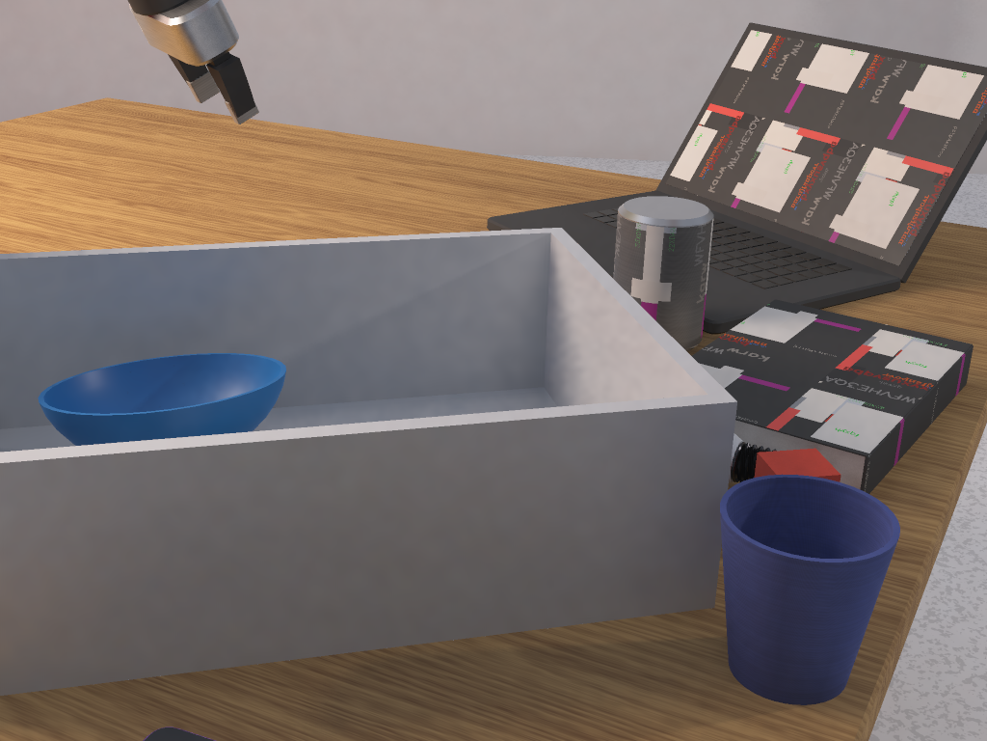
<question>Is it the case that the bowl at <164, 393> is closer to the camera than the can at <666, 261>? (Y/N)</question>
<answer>Y</answer>
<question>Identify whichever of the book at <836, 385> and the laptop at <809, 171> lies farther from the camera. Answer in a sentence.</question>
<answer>Of the book at <836, 385> and the laptop at <809, 171>, the more distant from the viewpoint is the laptop.</answer>
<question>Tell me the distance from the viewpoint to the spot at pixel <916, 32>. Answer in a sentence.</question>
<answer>The depth of the spot at pixel <916, 32> is 401.0 centimeters.</answer>
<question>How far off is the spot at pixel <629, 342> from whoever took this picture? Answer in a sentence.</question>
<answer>The spot at pixel <629, 342> appears at a camera distance of 74.4 centimeters.</answer>
